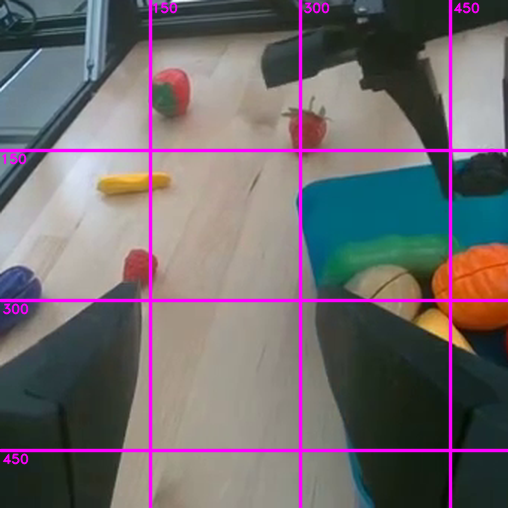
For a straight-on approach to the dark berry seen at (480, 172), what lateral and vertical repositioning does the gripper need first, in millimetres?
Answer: It needs 139 millimeters to the right and 1 millimeter up.
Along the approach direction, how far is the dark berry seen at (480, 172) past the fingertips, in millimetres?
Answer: Roughly 145 millimeters.
